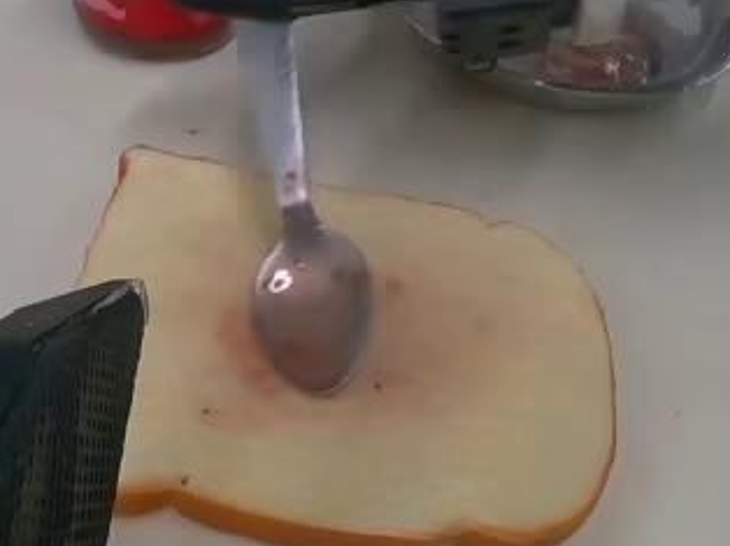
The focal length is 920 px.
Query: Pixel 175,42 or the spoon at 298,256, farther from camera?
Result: The more distant is pixel 175,42.
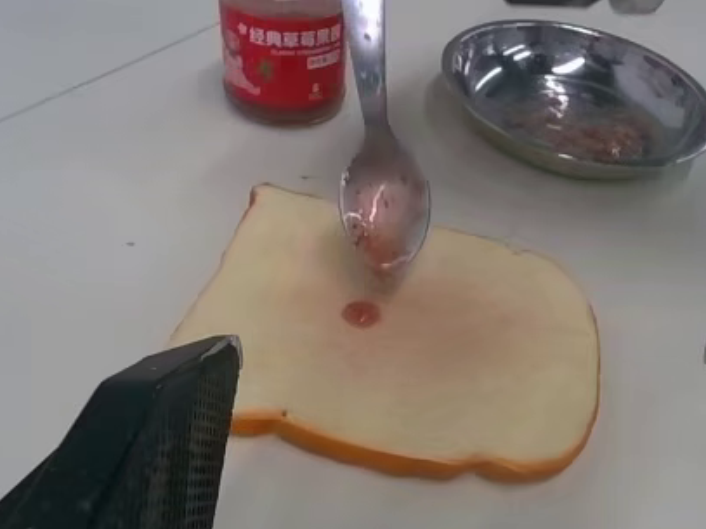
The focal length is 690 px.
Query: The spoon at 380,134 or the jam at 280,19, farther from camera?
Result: The more distant is the jam.
